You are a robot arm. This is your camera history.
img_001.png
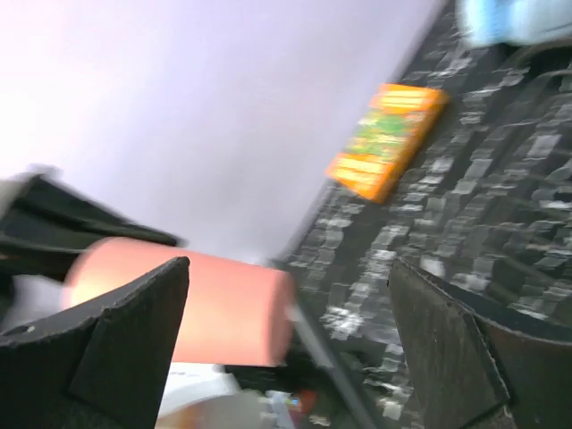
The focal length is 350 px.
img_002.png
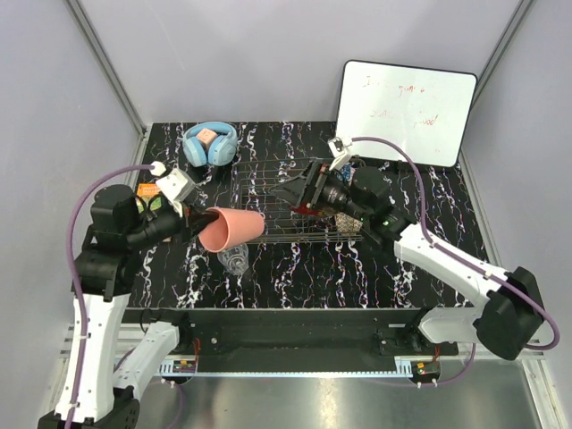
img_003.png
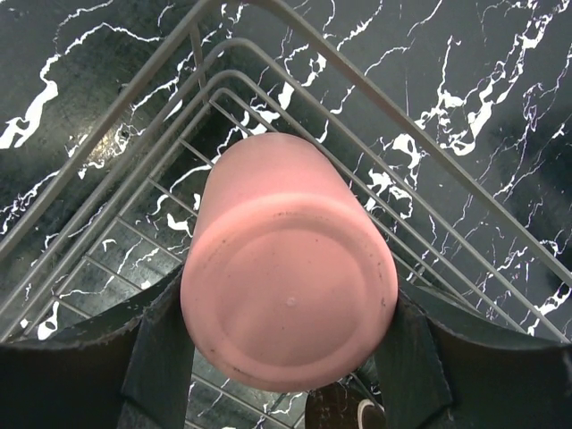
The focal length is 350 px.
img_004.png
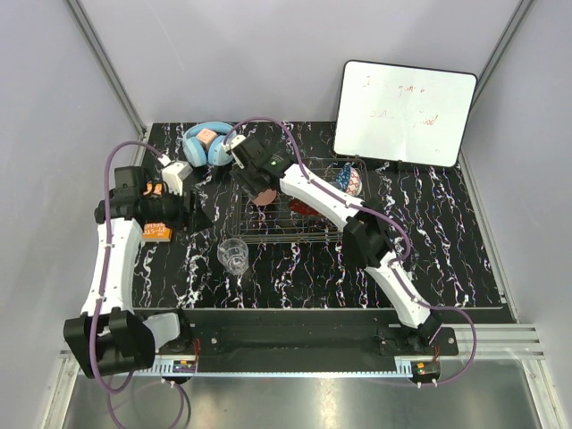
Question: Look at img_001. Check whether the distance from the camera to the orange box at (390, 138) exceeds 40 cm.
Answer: yes

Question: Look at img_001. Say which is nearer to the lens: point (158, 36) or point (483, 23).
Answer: Should be point (483, 23).

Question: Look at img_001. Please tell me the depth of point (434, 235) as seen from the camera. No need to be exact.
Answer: I'd say 47 cm.

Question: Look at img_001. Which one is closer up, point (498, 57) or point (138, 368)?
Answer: point (138, 368)

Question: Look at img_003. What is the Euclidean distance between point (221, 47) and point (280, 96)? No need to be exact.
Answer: Somewhere around 5 cm.

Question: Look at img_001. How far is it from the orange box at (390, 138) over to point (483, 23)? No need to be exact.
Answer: approx 21 cm

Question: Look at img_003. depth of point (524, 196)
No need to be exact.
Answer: The camera is 31 cm from point (524, 196).

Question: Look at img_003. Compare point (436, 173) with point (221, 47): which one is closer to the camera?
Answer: point (221, 47)

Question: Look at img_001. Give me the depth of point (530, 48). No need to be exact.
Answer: Around 46 cm.

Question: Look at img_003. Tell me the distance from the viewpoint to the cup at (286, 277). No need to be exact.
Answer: About 10 cm from the camera.

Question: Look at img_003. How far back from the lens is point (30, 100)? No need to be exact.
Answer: Approximately 21 cm.

